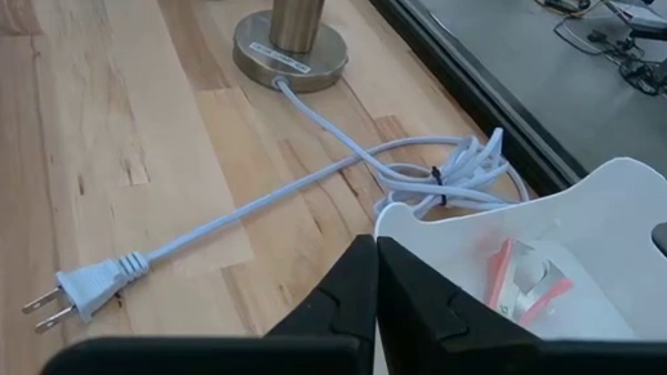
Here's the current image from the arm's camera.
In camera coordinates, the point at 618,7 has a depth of 275 cm.
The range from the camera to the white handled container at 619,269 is 27 cm.
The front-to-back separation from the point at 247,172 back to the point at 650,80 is 218 cm.
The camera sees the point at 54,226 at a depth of 23 cm.
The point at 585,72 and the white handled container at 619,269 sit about 257 cm from each other.
